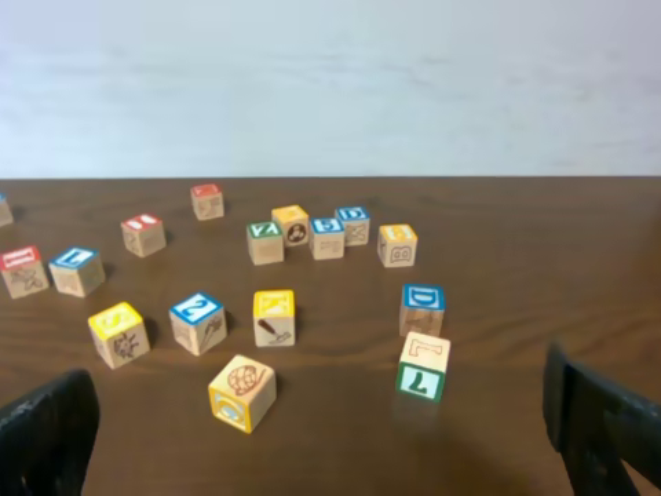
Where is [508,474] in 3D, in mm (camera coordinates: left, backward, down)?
(-104, -263, 132)

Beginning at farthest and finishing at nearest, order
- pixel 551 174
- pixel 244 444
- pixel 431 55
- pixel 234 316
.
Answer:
pixel 551 174
pixel 431 55
pixel 234 316
pixel 244 444

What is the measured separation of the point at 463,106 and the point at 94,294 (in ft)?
1.602

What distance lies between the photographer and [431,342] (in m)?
0.309

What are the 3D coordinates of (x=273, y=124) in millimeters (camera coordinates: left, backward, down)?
(75, -582, -161)

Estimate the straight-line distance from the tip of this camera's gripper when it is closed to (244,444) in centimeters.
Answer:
20.3

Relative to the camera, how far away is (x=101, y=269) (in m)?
0.396

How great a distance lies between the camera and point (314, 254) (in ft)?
1.454

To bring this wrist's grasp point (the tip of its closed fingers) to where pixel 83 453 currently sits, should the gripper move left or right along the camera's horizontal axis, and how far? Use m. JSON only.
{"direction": "left", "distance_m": 0.045}

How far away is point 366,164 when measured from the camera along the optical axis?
2.037 ft

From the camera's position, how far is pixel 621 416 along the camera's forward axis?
7.6 centimetres

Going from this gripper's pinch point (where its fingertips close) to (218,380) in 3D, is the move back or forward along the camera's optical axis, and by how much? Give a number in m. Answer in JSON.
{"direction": "forward", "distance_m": 0.180}

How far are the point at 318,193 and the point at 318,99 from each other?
11.9 centimetres

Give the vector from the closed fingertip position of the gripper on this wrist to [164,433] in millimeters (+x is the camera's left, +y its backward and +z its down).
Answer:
(101, -181, 82)

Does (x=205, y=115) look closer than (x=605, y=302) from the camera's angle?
No

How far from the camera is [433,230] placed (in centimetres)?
50.5

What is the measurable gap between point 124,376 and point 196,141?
36.1cm

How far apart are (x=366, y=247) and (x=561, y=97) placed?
0.353m

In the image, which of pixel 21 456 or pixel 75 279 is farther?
pixel 75 279

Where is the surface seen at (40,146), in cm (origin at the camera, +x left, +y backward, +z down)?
(38.3, -57.2, -13.4)

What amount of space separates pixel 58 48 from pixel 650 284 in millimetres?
689

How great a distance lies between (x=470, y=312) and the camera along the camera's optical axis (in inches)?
15.23

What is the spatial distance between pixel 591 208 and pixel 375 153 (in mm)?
281

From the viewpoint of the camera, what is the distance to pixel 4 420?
69 millimetres

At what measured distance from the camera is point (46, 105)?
1.793 feet

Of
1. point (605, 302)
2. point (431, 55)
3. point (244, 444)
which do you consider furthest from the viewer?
point (431, 55)

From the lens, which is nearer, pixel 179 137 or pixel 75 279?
pixel 75 279
